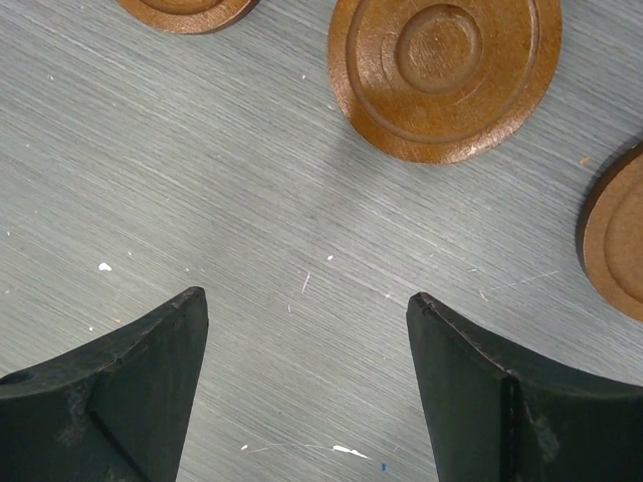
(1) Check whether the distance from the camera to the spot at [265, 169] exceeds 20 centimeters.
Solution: Yes.
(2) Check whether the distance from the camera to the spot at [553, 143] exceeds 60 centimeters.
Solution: No.
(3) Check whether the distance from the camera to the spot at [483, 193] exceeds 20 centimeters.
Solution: Yes.
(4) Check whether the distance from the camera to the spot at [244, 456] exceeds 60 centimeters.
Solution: No.
